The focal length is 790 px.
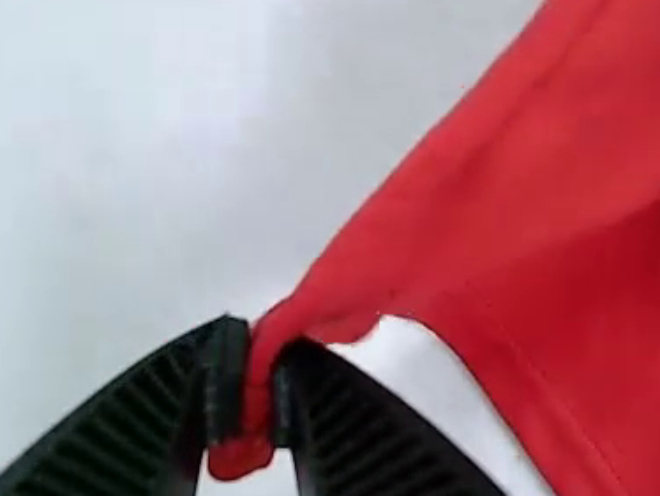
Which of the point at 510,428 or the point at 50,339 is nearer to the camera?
the point at 510,428

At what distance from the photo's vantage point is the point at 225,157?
287mm

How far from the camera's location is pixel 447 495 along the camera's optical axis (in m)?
0.092

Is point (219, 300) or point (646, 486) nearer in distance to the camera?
point (646, 486)

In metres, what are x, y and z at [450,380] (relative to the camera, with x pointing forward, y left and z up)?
(0.249, -0.037, -0.041)

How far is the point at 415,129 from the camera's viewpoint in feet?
0.851

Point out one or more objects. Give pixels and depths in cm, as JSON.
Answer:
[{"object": "red shirt", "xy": [650, 210], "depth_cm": 22.5}]

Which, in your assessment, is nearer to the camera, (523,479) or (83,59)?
(523,479)

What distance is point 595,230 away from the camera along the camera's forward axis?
22.8cm

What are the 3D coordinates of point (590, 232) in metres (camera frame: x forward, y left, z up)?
(0.228, -0.073, 0.005)

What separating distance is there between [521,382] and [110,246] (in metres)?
0.163

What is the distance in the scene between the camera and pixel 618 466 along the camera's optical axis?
0.221m

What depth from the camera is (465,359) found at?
9.54 inches

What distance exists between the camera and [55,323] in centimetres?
31.6

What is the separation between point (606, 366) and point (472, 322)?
0.126ft

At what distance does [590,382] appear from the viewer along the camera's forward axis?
0.228 meters

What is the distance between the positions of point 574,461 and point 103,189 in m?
0.194

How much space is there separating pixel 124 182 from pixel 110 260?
31mm
